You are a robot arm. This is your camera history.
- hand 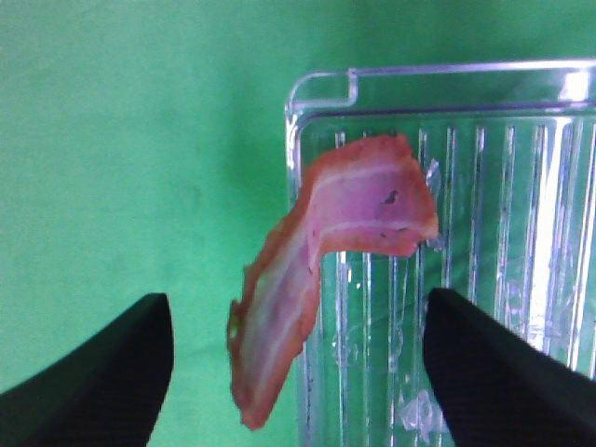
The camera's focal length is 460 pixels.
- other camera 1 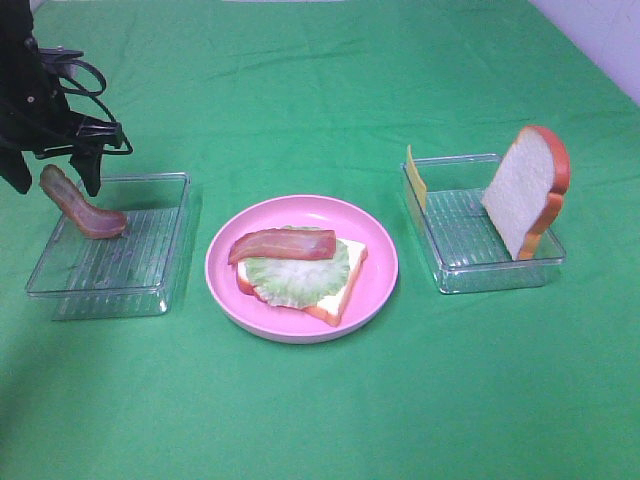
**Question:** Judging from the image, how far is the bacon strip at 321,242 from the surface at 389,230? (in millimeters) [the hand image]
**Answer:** 29 mm

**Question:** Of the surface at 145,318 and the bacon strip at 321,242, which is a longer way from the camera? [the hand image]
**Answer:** The bacon strip at 321,242

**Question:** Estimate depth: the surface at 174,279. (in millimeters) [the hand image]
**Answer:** 206 mm

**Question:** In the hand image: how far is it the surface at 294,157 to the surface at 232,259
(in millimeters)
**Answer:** 53 mm

